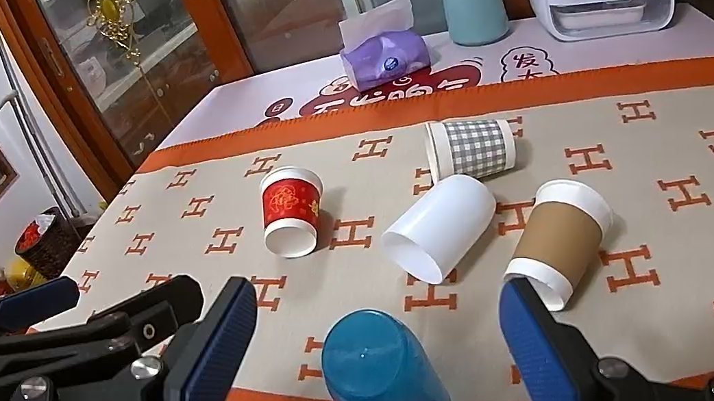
Prompt: Please work out how wide the red paper cup at (290, 193) is. Roughly is fine. Answer in a sentence.
Response: The span of the red paper cup at (290, 193) from edge to edge is 6 cm.

Prompt: Quick check: width of the white cup at (442, 224)? Roughly is fine. Answer in a sentence.
Response: Edge to edge, the white cup at (442, 224) spans 6 cm.

Prompt: Which one is closer to the lens, the white cup at (442, 224) or the red paper cup at (290, 193), in this image? Answer in a sentence.
Response: Between the white cup at (442, 224) and the red paper cup at (290, 193), the lens is nearest to the white cup.

Prompt: how long the white cup at (442, 224) in real life
Roughly is fine. Answer in a sentence.
Response: The estimate for the length of the white cup at (442, 224) is 11 cm.

Prompt: Pick the farther one: the blue plastic cup at (382, 378) or the brown paper cup at (568, 224). Answer in a sentence.
Response: Of the two, the blue plastic cup at (382, 378) and the brown paper cup at (568, 224), the farther is the brown paper cup.

Prompt: Can you estimate how long the red paper cup at (290, 193) is? Roughly is fine. Answer in a sentence.
Response: The span of the red paper cup at (290, 193) along its longest direction is 10 cm.

